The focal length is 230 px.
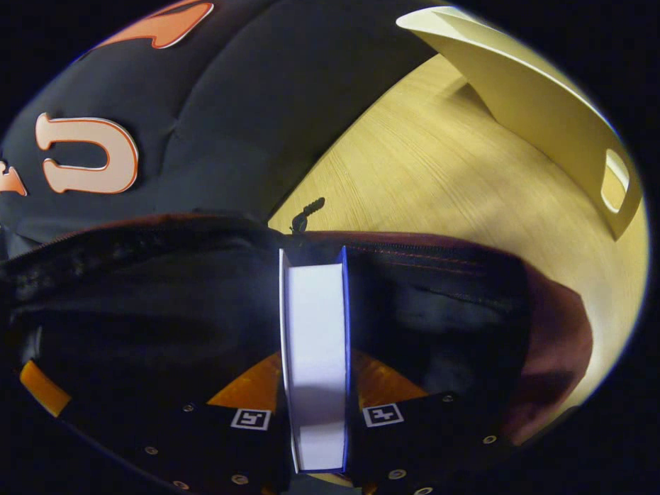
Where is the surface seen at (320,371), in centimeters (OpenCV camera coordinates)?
(-0.4, 7.3, 10.3)

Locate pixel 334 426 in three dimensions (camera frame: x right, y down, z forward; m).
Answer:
(0.007, 0.115, 0.092)

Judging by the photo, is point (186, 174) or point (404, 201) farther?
point (186, 174)

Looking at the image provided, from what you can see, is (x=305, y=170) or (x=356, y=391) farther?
(x=305, y=170)

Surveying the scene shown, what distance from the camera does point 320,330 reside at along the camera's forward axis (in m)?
0.111

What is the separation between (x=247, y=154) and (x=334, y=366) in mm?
435

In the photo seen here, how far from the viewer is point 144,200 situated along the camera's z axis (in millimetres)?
402

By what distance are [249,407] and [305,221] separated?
0.423 m

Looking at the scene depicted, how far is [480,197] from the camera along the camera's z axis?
0.208 metres

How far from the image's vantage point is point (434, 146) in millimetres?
264

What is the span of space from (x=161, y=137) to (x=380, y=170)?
1.269 ft

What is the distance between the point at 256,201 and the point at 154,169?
273 mm

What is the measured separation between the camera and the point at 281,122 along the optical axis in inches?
13.70

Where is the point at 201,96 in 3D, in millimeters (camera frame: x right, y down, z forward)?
(-188, -272, 236)

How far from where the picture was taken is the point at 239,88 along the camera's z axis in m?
0.251

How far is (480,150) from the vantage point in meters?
0.208

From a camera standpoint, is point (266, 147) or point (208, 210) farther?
point (208, 210)

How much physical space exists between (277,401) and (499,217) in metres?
0.256

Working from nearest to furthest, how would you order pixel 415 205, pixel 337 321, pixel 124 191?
1. pixel 337 321
2. pixel 415 205
3. pixel 124 191

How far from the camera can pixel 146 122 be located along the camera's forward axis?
0.228 metres

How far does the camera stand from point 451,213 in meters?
0.236

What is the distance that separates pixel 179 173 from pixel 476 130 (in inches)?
20.81

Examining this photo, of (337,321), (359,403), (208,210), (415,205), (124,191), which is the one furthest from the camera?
(208,210)
